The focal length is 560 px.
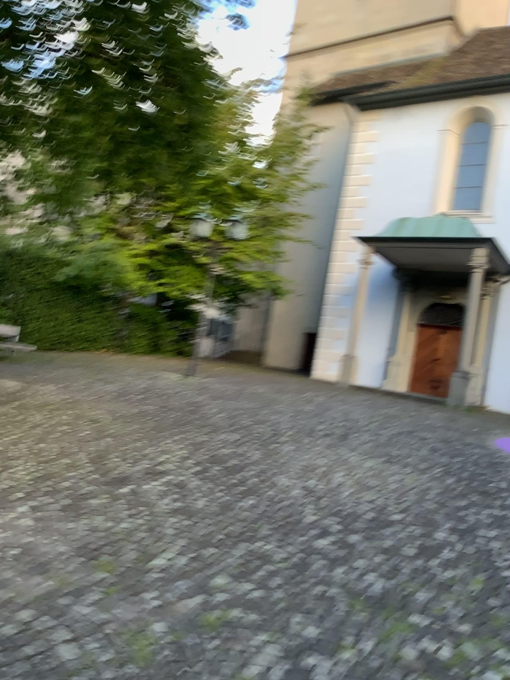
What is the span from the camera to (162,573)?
291 centimetres

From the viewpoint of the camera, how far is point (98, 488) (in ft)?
13.8

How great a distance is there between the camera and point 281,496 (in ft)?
14.9

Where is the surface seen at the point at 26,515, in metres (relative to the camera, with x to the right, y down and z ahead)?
(-1.44, 1.15, 3.56)

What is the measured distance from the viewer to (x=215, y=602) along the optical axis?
266 centimetres

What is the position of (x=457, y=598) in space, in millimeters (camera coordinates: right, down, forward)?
(1070, 1398, 2973)

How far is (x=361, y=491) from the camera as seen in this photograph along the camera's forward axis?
4902 mm

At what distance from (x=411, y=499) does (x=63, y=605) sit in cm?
317

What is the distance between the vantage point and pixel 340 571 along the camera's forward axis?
124 inches

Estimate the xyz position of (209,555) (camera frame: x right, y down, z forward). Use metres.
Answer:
(-0.25, 1.27, 3.21)

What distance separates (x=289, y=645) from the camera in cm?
238

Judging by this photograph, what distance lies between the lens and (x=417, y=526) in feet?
13.4

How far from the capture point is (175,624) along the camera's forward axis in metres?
2.44

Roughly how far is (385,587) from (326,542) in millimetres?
636
